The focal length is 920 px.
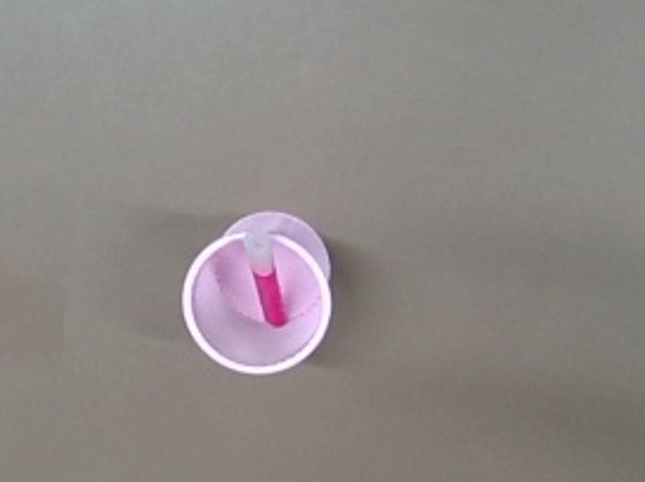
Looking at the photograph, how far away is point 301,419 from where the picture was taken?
673 millimetres

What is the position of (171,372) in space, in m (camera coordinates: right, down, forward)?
(-0.112, 0.097, 0.671)

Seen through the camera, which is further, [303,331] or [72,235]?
[72,235]

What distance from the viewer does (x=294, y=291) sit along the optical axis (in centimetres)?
64.4

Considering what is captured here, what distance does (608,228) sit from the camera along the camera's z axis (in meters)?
0.638

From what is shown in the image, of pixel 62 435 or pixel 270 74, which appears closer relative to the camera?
pixel 270 74

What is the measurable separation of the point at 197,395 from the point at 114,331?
0.077 meters

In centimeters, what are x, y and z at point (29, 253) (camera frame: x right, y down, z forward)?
(-21.1, 1.0, 66.0)

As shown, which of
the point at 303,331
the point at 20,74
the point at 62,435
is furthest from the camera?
the point at 62,435

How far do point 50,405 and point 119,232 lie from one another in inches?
5.69

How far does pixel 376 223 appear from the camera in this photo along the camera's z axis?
64.4cm

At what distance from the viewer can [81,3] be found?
62.7 cm

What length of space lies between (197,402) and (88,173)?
0.184 m

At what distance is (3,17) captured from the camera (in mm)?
631

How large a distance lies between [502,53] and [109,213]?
29.2 centimetres

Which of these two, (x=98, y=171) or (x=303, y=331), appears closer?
(x=303, y=331)

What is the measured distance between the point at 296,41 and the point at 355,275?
0.165m

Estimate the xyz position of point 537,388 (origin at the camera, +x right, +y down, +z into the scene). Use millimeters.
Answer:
(156, 108, 660)

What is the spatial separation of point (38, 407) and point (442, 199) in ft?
1.105

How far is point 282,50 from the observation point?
0.627 metres

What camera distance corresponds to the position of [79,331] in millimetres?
669

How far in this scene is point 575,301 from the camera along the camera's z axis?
648mm

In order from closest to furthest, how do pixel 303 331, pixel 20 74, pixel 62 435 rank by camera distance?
pixel 303 331
pixel 20 74
pixel 62 435
